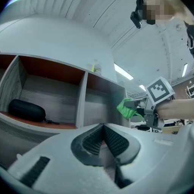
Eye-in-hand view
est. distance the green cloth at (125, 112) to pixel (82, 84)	22.9cm
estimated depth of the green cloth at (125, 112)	24.9cm
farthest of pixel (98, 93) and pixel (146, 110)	pixel (98, 93)
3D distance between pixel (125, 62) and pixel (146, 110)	227.5cm
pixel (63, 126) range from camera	15.8cm
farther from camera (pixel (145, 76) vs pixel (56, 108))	pixel (145, 76)
